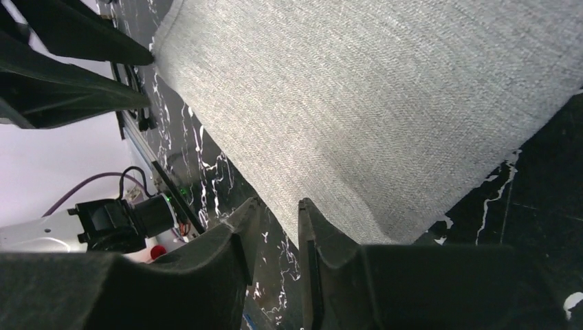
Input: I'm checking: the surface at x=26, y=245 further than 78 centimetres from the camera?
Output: Nope.
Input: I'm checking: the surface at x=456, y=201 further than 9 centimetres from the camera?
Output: Yep.
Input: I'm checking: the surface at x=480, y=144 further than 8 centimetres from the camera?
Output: Yep.
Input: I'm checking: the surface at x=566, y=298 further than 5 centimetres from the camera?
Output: Yep.
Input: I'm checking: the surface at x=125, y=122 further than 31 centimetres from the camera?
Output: Yep.
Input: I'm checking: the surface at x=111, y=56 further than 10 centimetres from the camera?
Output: Yep.
